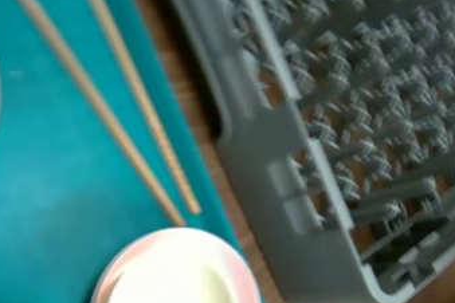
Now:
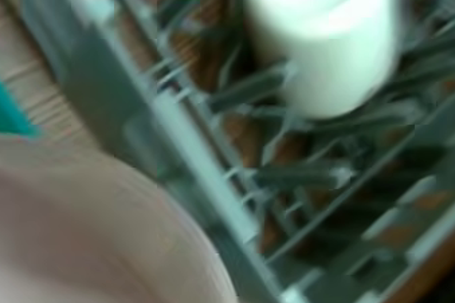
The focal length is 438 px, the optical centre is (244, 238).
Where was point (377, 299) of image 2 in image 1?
[414, 289]
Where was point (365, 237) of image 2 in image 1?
[399, 263]
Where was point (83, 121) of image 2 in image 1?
[224, 165]
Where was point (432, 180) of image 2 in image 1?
[441, 234]
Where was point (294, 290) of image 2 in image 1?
[368, 266]
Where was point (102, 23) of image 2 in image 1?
[291, 99]
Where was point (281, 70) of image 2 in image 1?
[363, 143]
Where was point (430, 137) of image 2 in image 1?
[433, 215]
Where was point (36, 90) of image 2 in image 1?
[202, 142]
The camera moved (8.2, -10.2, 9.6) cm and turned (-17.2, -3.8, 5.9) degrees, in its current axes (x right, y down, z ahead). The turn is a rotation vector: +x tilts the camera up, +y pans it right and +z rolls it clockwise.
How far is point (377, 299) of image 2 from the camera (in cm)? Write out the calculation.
Same point in image 1: (414, 289)
Lens distortion: small
Without the rotation = (414, 289) rotated by (17.2, 3.8, -5.9) degrees = (449, 136)
Shift in y = 136 − 299 = -163 px
Pixels from centre = 136 − 238 = -102 px
Depth = (focal length × move down − pixels from centre × move ahead) / shift = (438 × (-10.2) − (-102) × 9.6) / (-163) = (-4467.6 − (-979.2)) / (-163) = -3488.4 / (-163) = 21.4 cm
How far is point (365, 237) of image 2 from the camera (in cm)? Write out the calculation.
Same point in image 1: (399, 263)
Lens distortion: small
Without the rotation = (399, 263) rotated by (17.2, 3.8, -5.9) degrees = (434, 109)
Shift in y = 109 − 237 = -128 px
Pixels from centre = 109 − 238 = -129 px
Depth = (focal length × move down − pixels from centre × move ahead) / shift = (438 × (-10.2) − (-129) × 9.6) / (-128) = (-4467.6 − (-1238.4)) / (-128) = -3229.2 / (-128) = 25.2 cm
